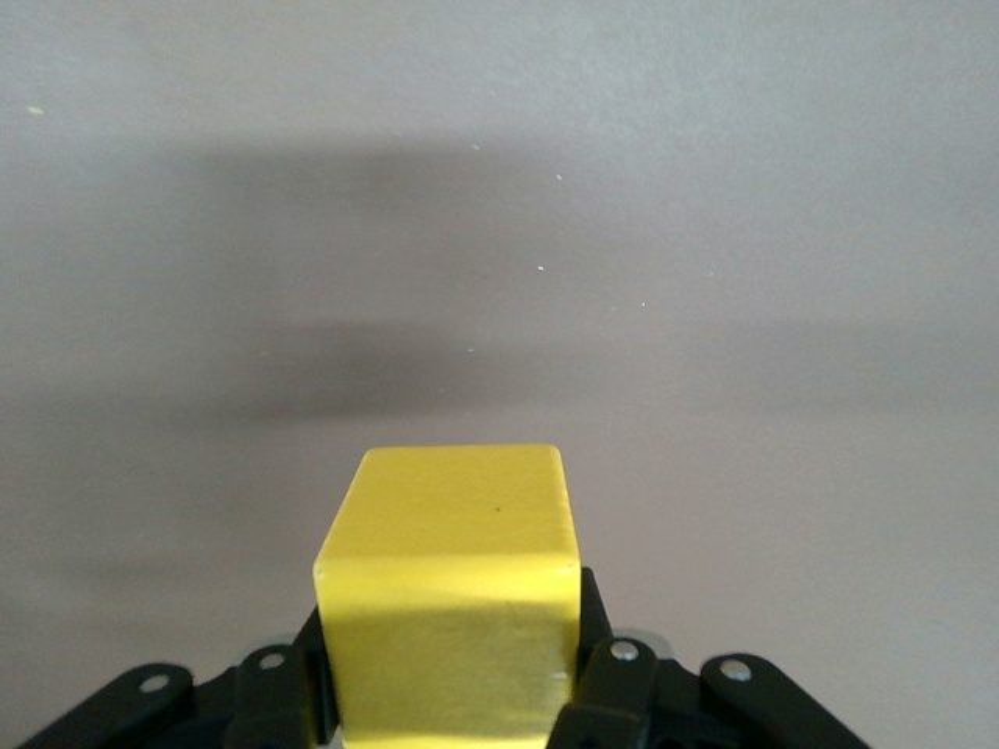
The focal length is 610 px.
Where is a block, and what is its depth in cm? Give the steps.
Location: (445, 573)
Edges: (317, 596), (578, 596)
Size in pixels = 578 − 317 = 261 px
Physical size ≈ 5.2 cm
Depth = focal length × physical size / size in pixels = 610 × 5.2 / 261 = 12.2 cm
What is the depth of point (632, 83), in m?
0.28
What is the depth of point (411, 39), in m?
0.27
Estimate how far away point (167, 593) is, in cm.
39.5
